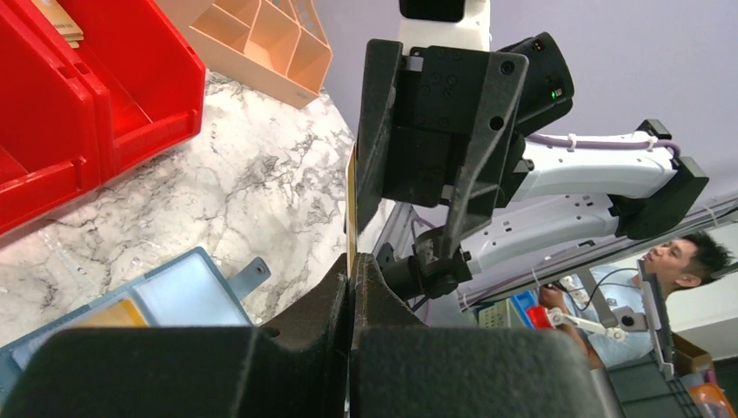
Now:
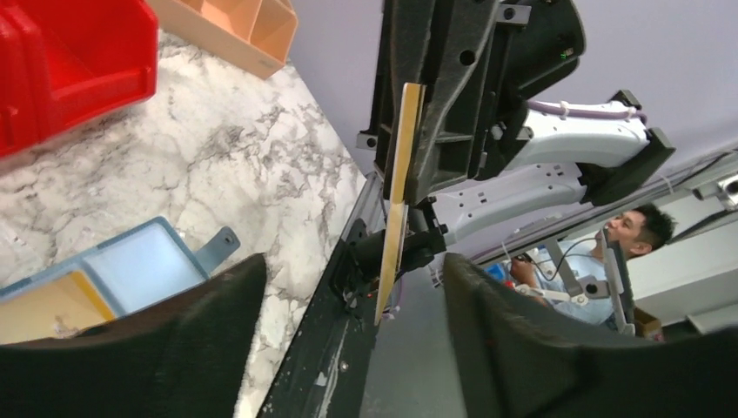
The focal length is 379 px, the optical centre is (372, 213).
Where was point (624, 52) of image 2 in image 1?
[662, 80]
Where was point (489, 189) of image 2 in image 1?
[514, 218]
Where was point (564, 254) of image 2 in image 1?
[598, 283]
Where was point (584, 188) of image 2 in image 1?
[616, 219]
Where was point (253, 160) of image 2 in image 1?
[286, 188]
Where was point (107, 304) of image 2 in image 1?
hidden
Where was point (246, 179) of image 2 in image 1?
[279, 207]
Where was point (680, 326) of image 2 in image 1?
[733, 361]
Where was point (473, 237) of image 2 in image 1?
[500, 265]
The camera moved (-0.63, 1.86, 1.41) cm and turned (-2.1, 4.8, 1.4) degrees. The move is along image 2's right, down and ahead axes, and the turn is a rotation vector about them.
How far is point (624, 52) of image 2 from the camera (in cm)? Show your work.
Match in image 1: (662, 80)
Lens distortion: small
With the camera's turn undone = (662, 80) rotated by (2.1, -4.8, -1.4) degrees = (615, 66)
Parallax in y = 66 − 52 = 14 px
Pixels from centre = 66 − 213 = -147 px
Depth = (focal length × move down − pixels from centre × move ahead) ÷ parallax = (379 × 1.86 − (-147) × 1.41) ÷ 14 = (704.94 − (-207.27)) ÷ 14 = 912.21 ÷ 14 = 65.2 cm
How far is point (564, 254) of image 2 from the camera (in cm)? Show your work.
Match in image 1: (598, 283)
Lens distortion: small
With the camera's turn undone = (598, 283) rotated by (2.1, -4.8, -1.4) degrees = (557, 261)
Parallax in x = 557 − 564 = -7 px, too small to triangulate
Estimated depth ≈ 87.2 cm
